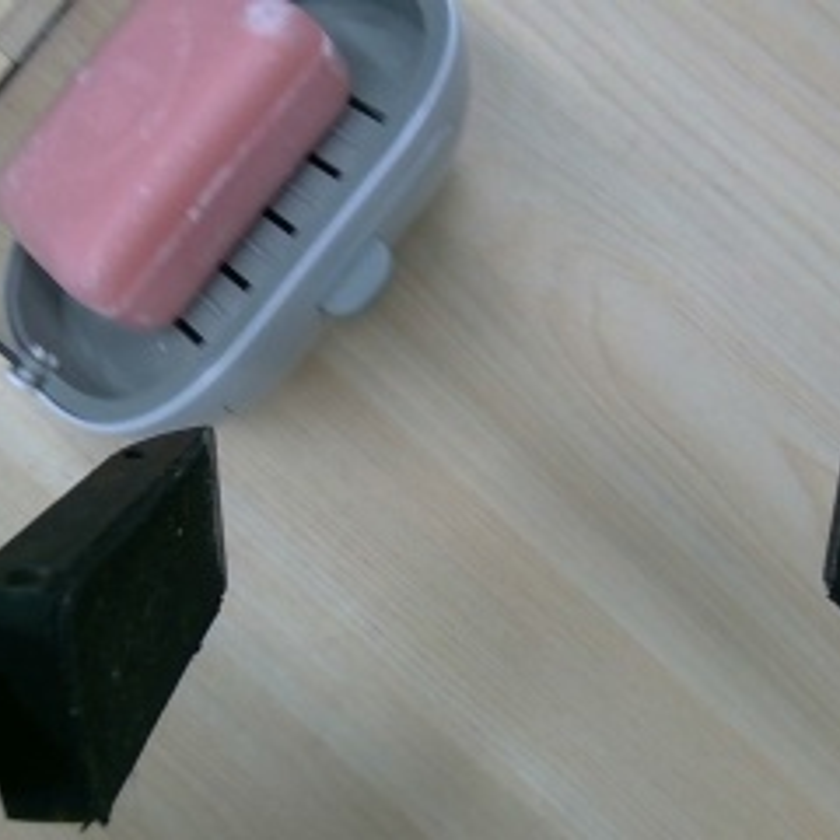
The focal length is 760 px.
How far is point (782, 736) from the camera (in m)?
0.213
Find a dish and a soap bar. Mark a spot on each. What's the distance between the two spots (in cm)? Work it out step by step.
Dish: pixel (393, 166), depth ~ 17.3 cm
Soap bar: pixel (166, 148), depth ~ 15.7 cm
Offset across the image ~ 4.6 cm
Depth offset = 17.3 - 15.7 = 1.6 cm
Straight-line distance = sqrt(offset across the image**2 + depth offset**2) = sqrt(4.6**2 + 1.6**2) = 4.9 cm
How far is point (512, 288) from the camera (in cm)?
21.7
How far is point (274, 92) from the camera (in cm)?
15.8
